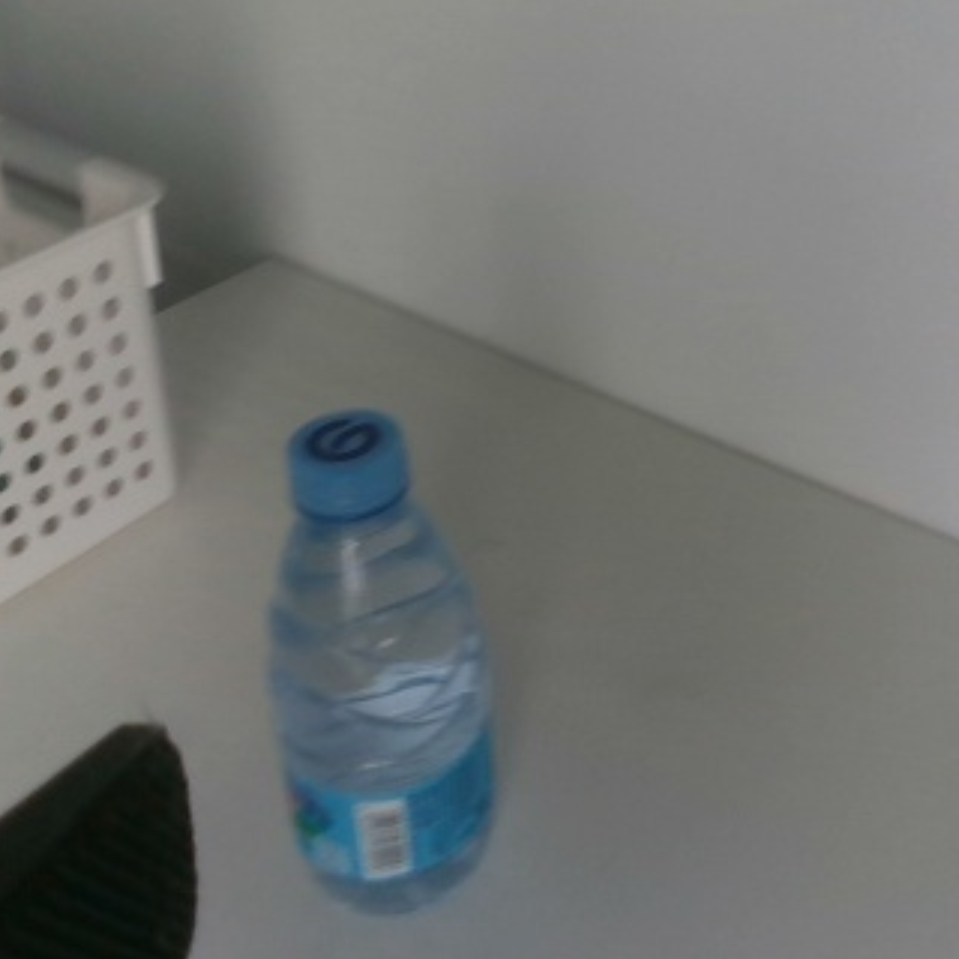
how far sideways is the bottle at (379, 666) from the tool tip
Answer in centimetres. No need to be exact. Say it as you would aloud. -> left: five centimetres
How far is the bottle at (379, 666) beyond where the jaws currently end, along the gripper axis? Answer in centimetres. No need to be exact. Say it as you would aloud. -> twenty-three centimetres
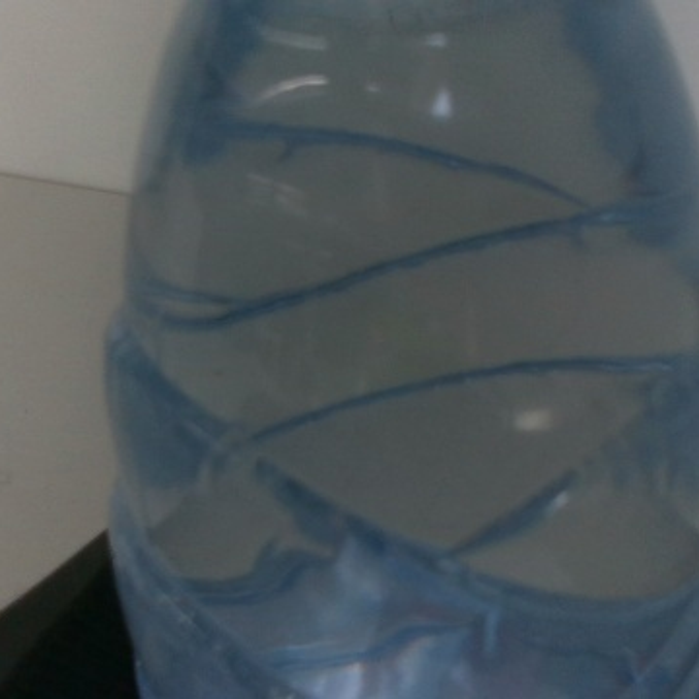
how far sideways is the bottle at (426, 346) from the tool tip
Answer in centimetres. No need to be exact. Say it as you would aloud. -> right: one centimetre
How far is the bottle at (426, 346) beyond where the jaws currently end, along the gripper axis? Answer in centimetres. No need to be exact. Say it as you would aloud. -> fourteen centimetres
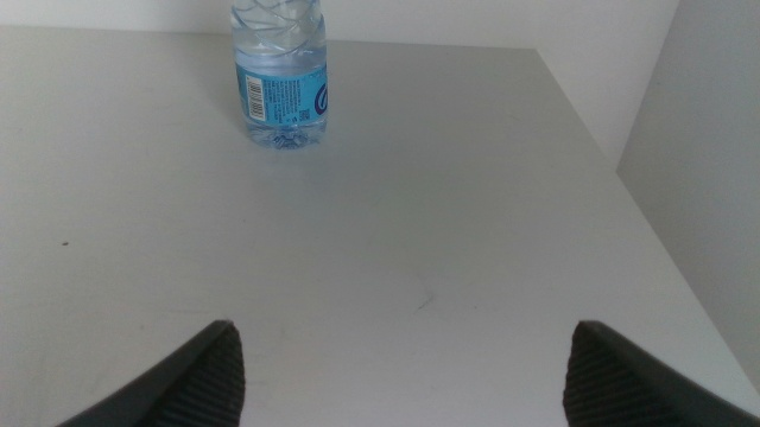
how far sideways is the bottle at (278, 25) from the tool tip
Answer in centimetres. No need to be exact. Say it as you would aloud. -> left: eight centimetres
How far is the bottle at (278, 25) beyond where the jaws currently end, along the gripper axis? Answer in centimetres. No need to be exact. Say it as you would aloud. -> twenty-nine centimetres
